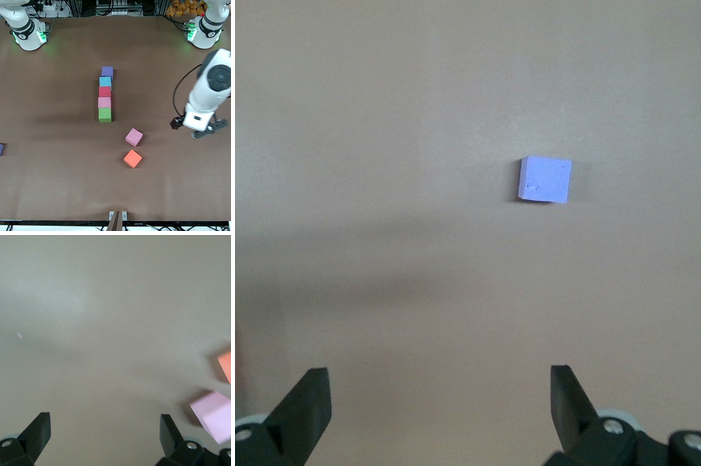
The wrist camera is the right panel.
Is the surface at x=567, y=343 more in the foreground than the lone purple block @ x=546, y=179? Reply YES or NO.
NO.
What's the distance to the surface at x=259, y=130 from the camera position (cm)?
56.0
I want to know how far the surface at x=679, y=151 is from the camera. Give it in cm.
56.5
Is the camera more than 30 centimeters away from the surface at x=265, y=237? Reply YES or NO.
YES.
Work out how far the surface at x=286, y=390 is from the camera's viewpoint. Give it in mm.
620
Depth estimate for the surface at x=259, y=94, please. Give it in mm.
552
